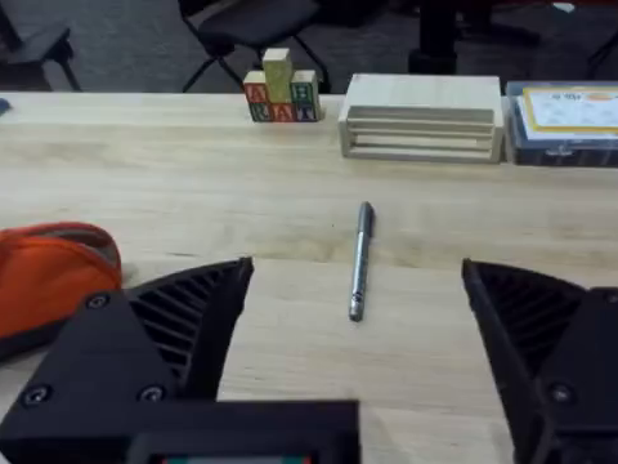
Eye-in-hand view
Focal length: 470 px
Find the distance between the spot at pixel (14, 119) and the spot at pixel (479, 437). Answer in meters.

About 0.760 m

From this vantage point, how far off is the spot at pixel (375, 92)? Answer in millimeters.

About 568 mm

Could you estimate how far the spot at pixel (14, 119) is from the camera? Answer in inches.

About 29.1 in

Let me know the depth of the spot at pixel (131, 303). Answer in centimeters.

About 14.6 cm

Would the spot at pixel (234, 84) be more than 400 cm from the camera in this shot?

Nope

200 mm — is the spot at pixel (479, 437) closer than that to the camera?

Nope

